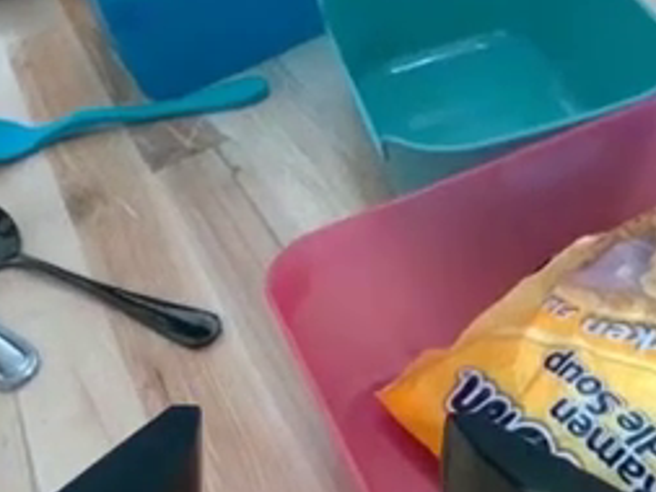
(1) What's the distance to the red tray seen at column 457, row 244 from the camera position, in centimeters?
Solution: 27.1 centimeters from the camera.
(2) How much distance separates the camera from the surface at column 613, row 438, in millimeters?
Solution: Somewhere near 213 millimeters.
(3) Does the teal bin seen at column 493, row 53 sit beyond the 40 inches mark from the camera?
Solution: no
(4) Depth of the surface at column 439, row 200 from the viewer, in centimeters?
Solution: I'd estimate 25.8 centimeters.
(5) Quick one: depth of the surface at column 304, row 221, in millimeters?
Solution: 357 millimeters from the camera.
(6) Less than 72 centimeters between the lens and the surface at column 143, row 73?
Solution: yes
